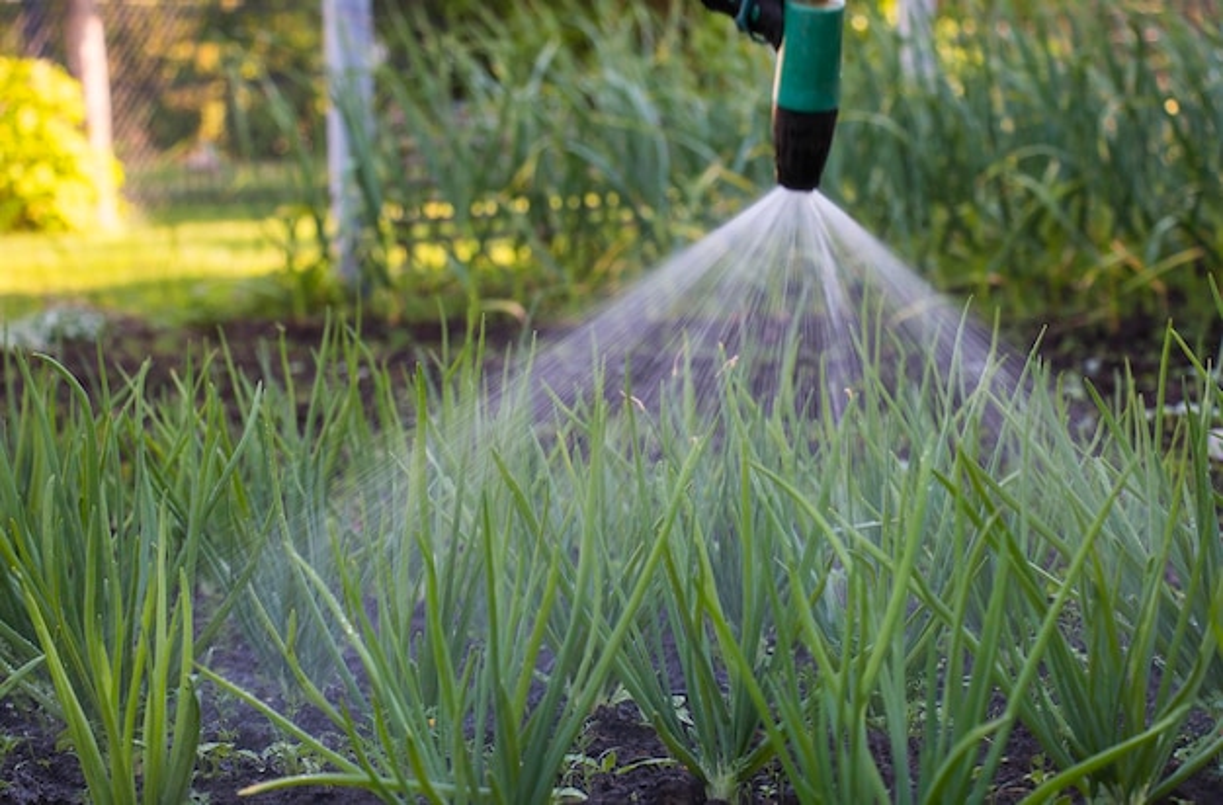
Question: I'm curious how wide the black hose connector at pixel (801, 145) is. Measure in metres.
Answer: Something like 0.031 metres.

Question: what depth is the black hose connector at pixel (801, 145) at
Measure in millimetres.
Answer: Roughly 1231 millimetres.

